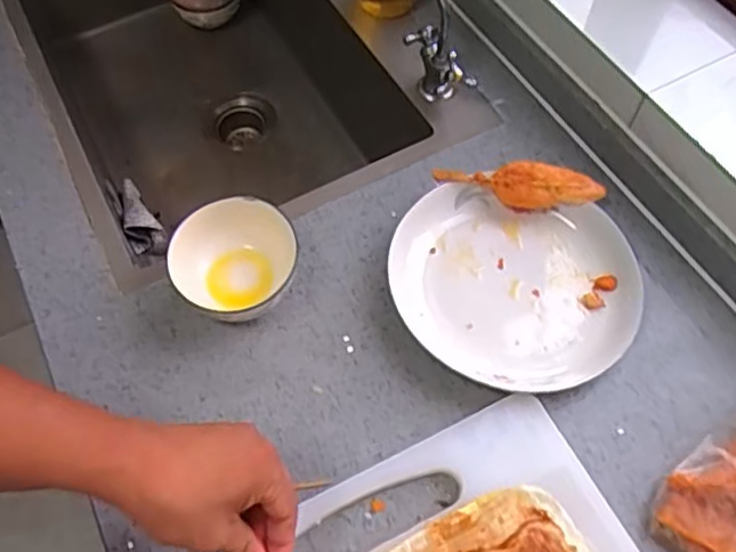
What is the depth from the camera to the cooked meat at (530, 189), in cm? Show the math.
Opposite edges: (435, 181), (598, 182)
Real size parallel to the image plane: about 16.0 cm
Size in the image = sqrt((598 - 435)^2 + (182 - 181)^2) = 163 px
Focal length: about 700 px
Distance = focal length * real size / size in the image = 700 * 16.0 / 163 = 68.7 cm
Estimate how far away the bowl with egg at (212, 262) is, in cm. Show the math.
Opposite edges: (166, 259), (297, 259)
Real size parallel to the image plane: about 12.2 cm
Size in the image = 297 - 166 = 131 px
Distance = focal length * real size / size in the image = 700 * 12.2 / 131 = 65.2 cm
